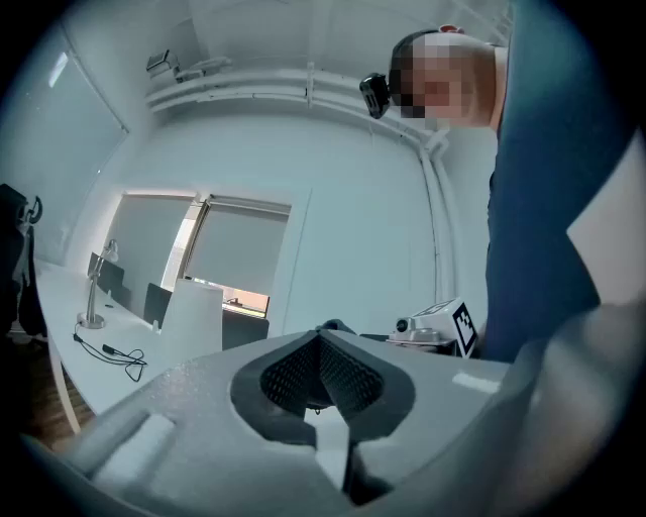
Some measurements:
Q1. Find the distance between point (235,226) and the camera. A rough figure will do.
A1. 1.05 meters

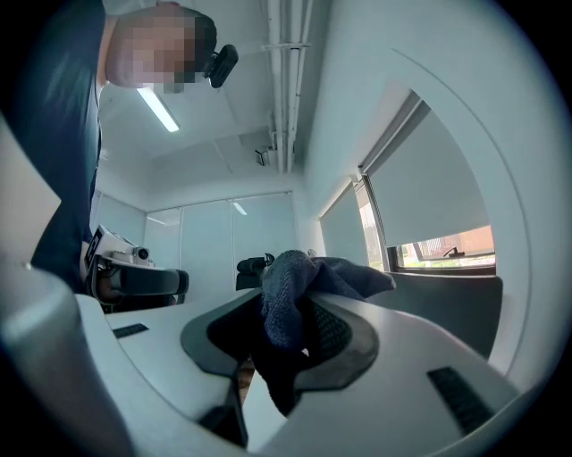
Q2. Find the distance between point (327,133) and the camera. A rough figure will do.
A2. 1.20 meters

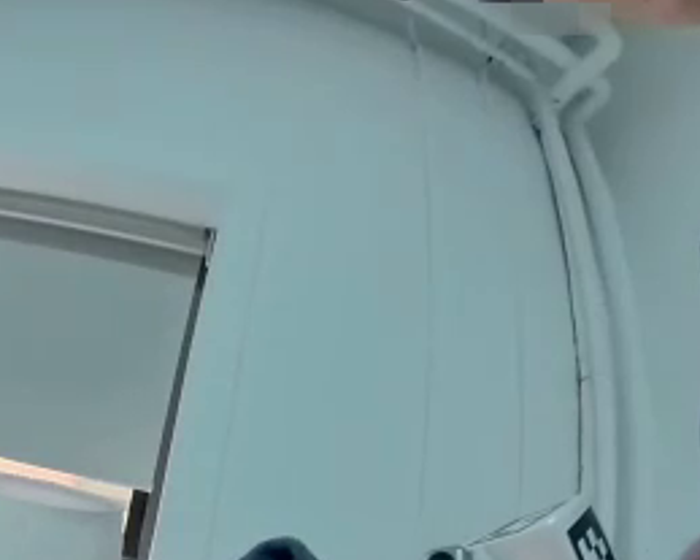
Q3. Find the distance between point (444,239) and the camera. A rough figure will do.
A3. 1.18 meters

